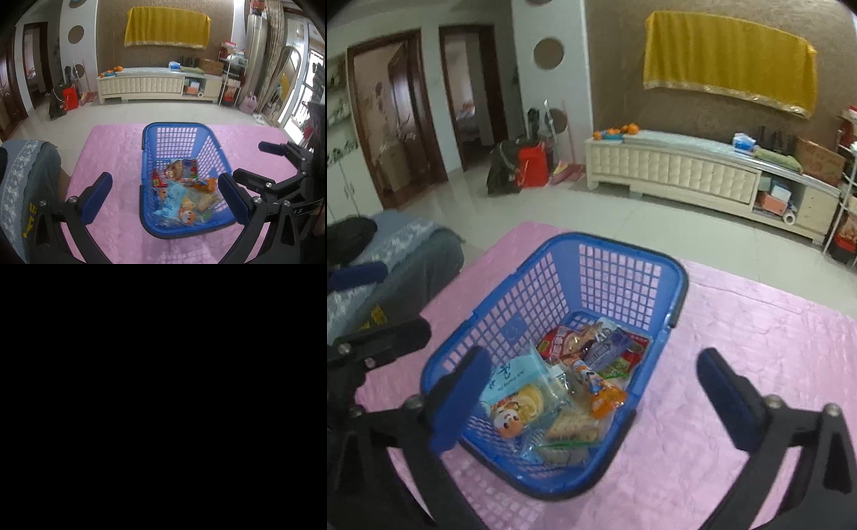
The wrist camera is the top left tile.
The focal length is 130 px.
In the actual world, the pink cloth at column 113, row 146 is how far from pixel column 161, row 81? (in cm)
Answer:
Close to 113.6 cm.
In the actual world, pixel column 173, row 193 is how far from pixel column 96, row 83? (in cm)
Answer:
Close to 177.8 cm.
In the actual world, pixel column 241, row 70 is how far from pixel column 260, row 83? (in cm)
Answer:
Close to 43.7 cm.
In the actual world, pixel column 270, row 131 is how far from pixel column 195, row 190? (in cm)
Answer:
Close to 64.2 cm.
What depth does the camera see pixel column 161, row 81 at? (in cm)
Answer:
Estimated at 130.5 cm.
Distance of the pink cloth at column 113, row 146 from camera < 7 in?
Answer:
No
